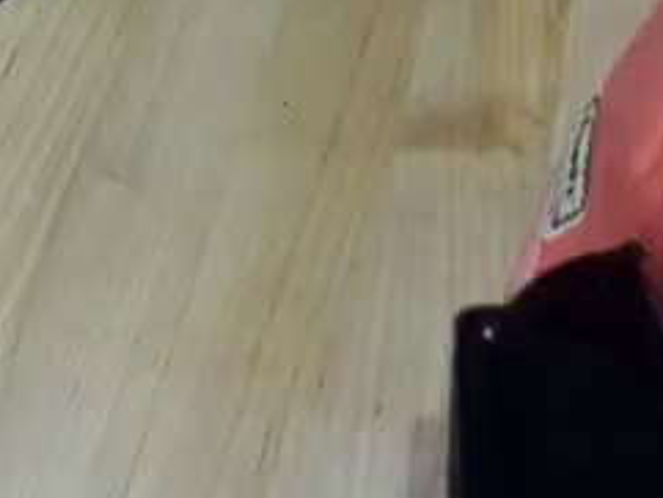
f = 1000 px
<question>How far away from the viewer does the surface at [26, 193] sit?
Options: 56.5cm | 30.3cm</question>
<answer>30.3cm</answer>
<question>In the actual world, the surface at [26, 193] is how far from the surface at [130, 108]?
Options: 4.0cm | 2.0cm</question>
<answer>4.0cm</answer>
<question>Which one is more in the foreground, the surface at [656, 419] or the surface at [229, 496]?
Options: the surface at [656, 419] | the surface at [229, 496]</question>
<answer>the surface at [656, 419]</answer>
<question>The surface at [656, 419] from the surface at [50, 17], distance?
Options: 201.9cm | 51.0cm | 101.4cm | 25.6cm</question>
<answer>25.6cm</answer>
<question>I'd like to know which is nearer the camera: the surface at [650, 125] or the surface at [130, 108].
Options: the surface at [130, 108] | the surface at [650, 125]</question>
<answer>the surface at [650, 125]</answer>
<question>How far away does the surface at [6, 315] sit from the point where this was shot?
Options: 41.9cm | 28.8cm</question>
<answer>28.8cm</answer>
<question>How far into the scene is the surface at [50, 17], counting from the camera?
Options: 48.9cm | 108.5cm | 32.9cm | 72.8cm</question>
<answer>32.9cm</answer>
